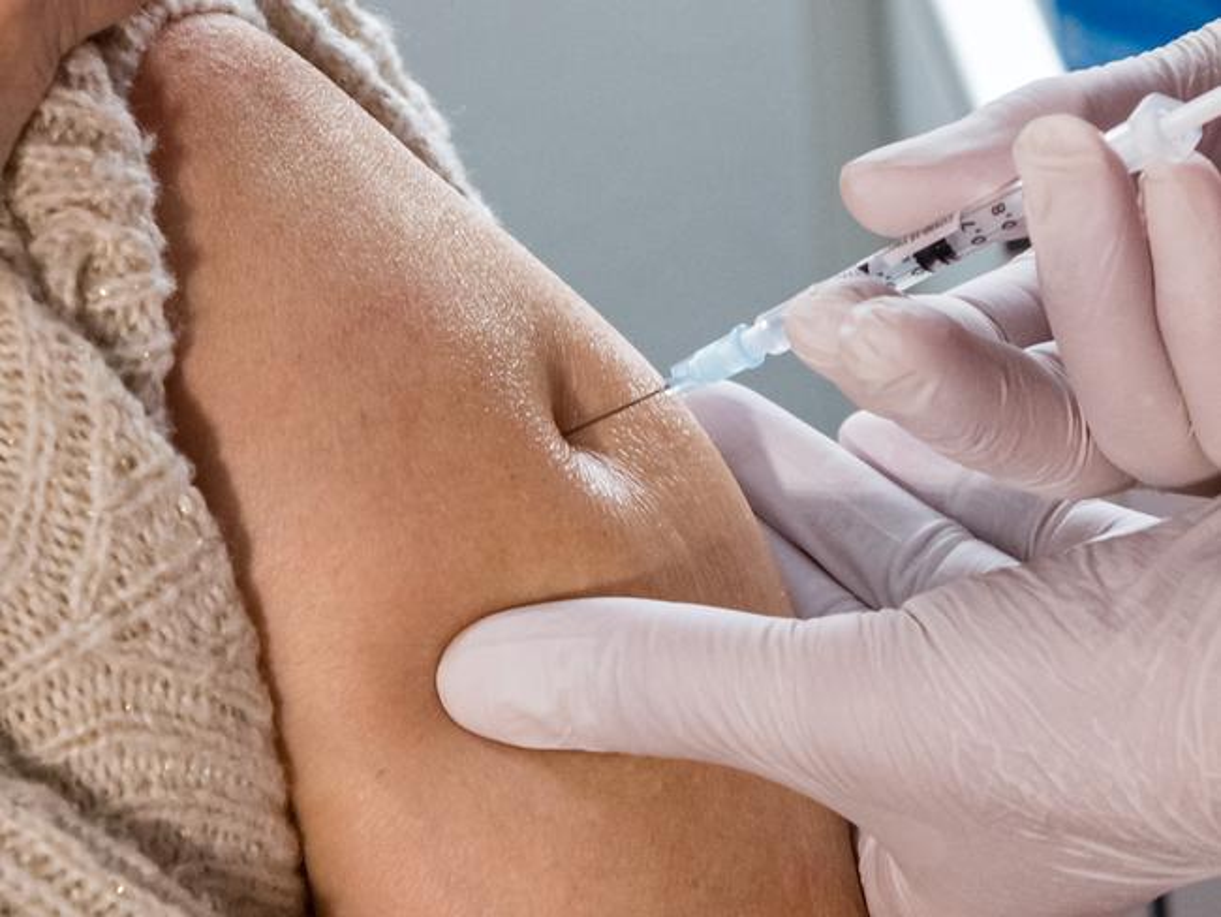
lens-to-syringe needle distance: 281 mm
